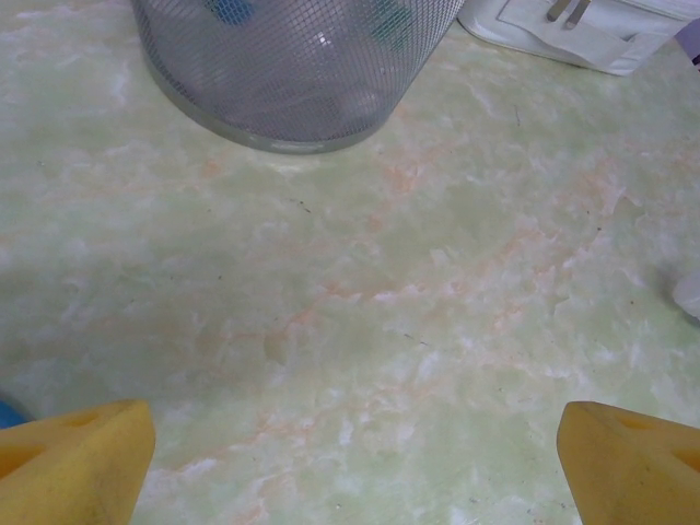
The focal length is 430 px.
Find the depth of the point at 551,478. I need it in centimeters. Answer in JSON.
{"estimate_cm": 28.3}
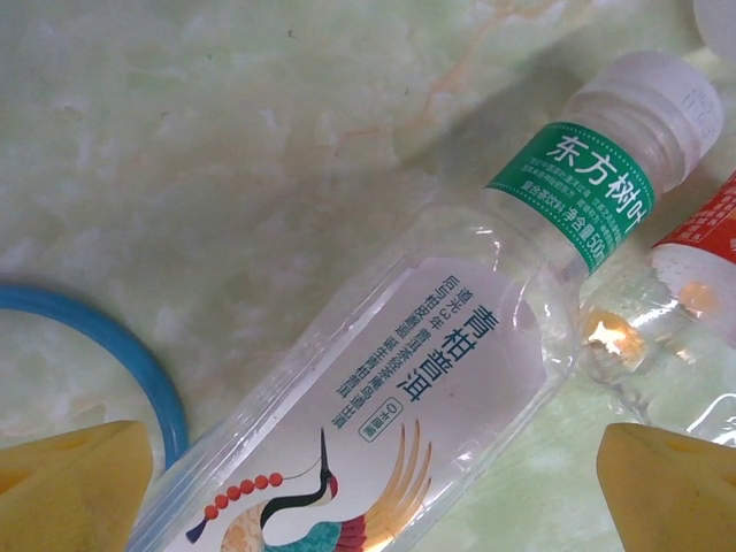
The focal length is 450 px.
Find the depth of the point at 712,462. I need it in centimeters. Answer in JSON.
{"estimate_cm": 7.2}
